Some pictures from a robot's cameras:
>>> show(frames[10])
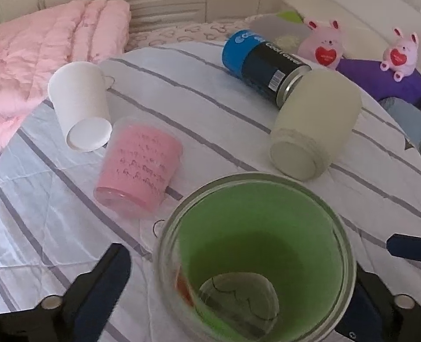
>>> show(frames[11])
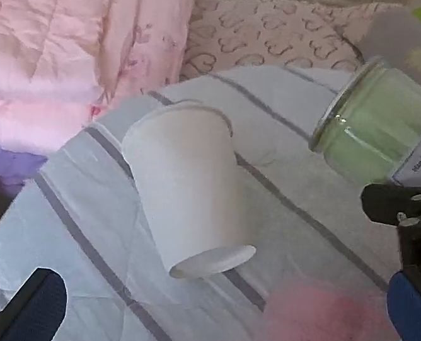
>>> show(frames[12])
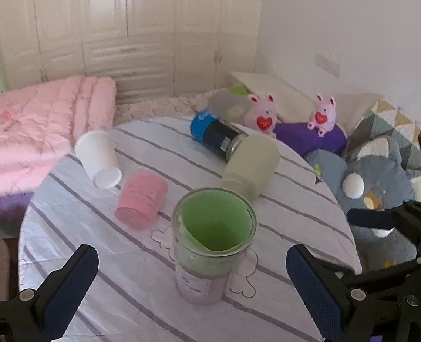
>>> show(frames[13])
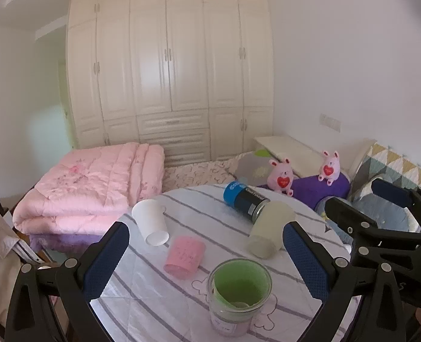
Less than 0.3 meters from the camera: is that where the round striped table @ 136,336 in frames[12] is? Yes.
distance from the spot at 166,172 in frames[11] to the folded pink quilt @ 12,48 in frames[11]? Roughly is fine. Around 0.62 meters, point to point.
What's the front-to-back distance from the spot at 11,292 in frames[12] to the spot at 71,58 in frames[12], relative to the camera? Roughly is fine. About 1.08 meters.
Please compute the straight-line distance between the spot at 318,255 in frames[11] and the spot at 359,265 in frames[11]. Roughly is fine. ~0.03 meters
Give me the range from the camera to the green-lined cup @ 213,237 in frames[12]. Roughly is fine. 0.23 meters or so.
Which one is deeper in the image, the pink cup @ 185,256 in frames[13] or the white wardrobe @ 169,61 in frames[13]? That would be the white wardrobe.
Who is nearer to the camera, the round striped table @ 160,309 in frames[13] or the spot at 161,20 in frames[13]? The round striped table @ 160,309 in frames[13] is in front.
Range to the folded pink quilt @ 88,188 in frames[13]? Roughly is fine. Looks like 0.85 meters.
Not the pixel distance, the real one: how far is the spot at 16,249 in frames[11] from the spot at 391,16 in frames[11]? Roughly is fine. Looks like 1.26 meters.
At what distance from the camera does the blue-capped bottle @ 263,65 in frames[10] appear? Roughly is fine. I'd say 0.29 meters.
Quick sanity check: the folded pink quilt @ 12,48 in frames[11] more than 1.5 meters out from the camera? No.
